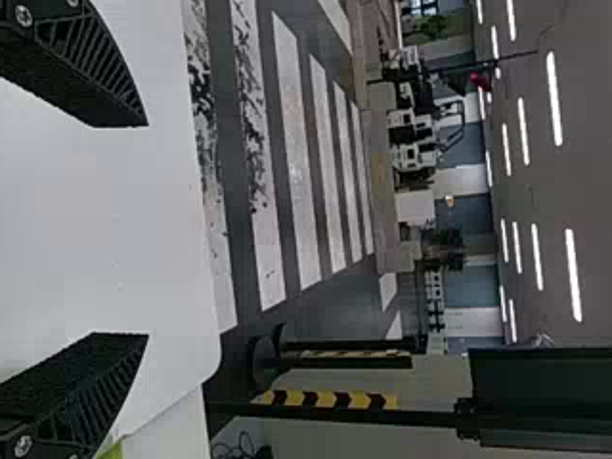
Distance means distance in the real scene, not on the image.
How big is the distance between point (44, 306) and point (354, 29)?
6982 mm

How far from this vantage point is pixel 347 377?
2.584 metres

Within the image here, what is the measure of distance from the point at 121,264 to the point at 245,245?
6.404ft

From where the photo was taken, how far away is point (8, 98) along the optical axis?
0.405 m

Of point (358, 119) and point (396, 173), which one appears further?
point (396, 173)

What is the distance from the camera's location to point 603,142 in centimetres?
424.3

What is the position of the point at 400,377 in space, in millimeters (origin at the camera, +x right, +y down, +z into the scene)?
(575, 905, 2553)

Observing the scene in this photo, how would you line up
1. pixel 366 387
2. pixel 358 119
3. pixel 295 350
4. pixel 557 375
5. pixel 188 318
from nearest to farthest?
pixel 188 318
pixel 557 375
pixel 366 387
pixel 295 350
pixel 358 119

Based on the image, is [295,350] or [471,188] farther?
[471,188]

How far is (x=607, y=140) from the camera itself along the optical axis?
4131 mm

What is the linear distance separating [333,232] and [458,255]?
11.153 metres

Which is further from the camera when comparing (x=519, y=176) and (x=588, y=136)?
(x=519, y=176)

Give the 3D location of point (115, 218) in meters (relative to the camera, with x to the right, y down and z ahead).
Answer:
(-0.244, -0.014, 0.524)

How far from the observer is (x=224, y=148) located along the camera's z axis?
2.350 m

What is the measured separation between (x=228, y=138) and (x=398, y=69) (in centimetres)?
658.9

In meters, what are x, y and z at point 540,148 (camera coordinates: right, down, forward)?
(3.778, -1.316, 6.788)

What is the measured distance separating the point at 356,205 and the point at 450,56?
10.568 metres

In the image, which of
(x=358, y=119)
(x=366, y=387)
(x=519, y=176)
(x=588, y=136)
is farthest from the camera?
(x=519, y=176)

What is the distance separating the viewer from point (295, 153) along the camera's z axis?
3475mm

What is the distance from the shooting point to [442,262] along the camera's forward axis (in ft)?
47.634

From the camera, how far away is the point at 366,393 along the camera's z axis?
2299mm

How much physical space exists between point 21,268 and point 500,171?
40.594 feet

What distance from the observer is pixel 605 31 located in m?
3.966
